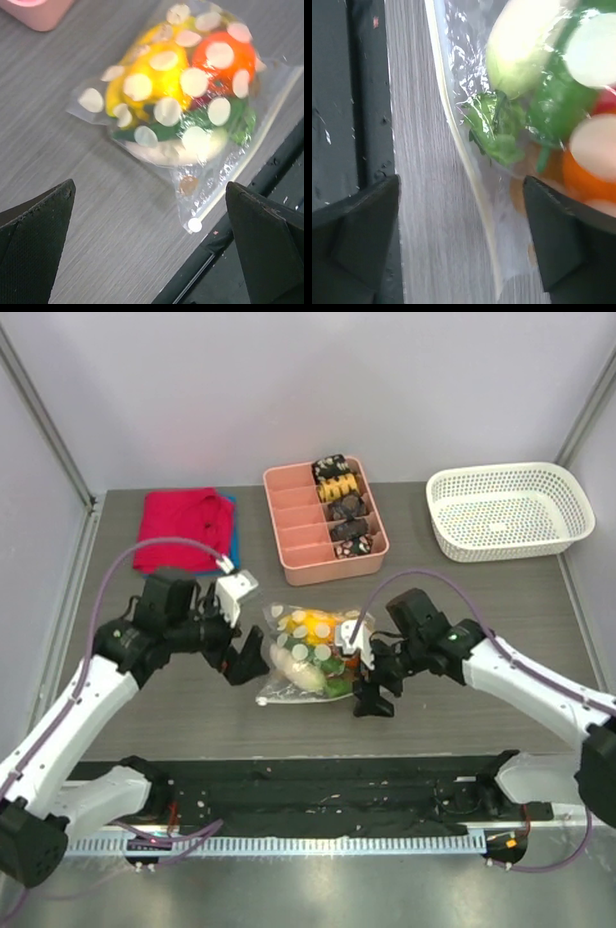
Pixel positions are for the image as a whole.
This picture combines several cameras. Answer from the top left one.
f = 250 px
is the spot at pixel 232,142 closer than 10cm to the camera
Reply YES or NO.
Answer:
NO
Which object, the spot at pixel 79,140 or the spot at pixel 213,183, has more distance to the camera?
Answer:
spot at pixel 79,140
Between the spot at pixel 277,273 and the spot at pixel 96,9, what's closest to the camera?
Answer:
spot at pixel 277,273
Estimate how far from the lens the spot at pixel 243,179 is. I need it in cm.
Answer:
41.1
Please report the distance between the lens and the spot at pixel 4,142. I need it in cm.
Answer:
34.3
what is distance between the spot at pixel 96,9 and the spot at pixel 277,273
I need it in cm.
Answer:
39.9
